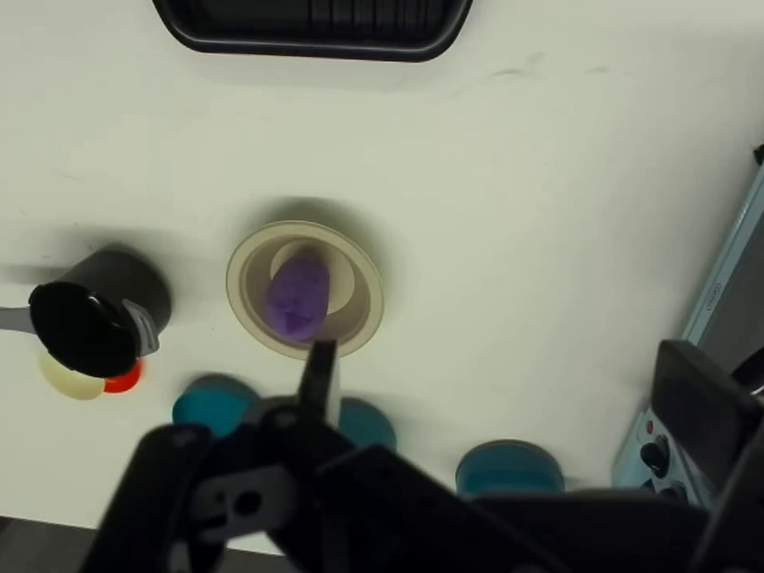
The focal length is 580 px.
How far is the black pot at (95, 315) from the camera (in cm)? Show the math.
Physical size ≈ 11.1 cm
Edges: (61, 277), (110, 376)
Apparent size = √((110 - 61)² + (376 - 277)²) = 110 px
Depth = focal length × physical size / apparent size = 580 × 11.1 / 110 = 58.5 cm
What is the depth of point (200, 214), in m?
0.571
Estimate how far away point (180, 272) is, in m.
0.610
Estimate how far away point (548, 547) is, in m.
0.084
